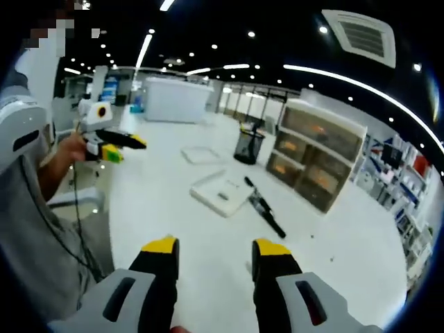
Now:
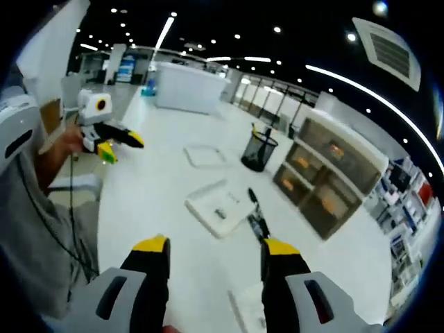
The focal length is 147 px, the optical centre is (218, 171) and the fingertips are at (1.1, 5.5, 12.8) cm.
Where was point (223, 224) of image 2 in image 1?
[227, 204]
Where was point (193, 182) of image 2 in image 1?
[193, 175]
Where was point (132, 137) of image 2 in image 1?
[135, 139]
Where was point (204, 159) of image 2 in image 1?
[200, 157]
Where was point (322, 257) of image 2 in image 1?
[325, 230]
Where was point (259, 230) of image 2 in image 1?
[261, 208]
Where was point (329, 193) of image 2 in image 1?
[320, 173]
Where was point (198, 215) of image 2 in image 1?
[203, 199]
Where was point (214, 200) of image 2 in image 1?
[216, 186]
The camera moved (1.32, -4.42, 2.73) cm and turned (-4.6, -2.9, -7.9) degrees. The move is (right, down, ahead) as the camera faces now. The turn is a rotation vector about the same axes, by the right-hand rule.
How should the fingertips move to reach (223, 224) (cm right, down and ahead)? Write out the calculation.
Same point in image 1: (227, 204)
Lens distortion: small
Corrected for the turn = (227, 204) rotated by (4.6, 2.9, 7.9) degrees = (231, 193)
Shift in y = 193 − 224 = -31 px
Pixels from centre = 193 − 171 = 22 px
Depth = (focal length × move down − pixels from centre × move ahead) ÷ shift = (147 × (-4.42) − 22 × 2.73) ÷ (-31) = (-649.74 − 60.06) ÷ (-31) = -709.8 ÷ (-31) = 22.9 cm
Right of the camera ≈ 0.9 cm
Down from the camera ≈ 8.6 cm
From the fingertips = (right, down, depth) − fingertips = (0.9, 8.6, 22.9) − (1.1, 5.5, 12.8) = (-0.2, 3.1, 10.1) cm
Between the fingers? no
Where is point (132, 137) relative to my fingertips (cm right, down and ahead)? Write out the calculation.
Same point in image 1: (135, 139)
Lens distortion: too large to triangulate
Depth ≈ 26.1 cm
Right of the camera ≈ -17.6 cm
Down from the camera ≈ -7.2 cm
From the fingertips = (right, down, depth) − fingertips = (-17.6, -7.2, 26.1) − (1.1, 5.5, 12.8) = (-18.7, -12.7, 13.3) cm
Between the fingers? no
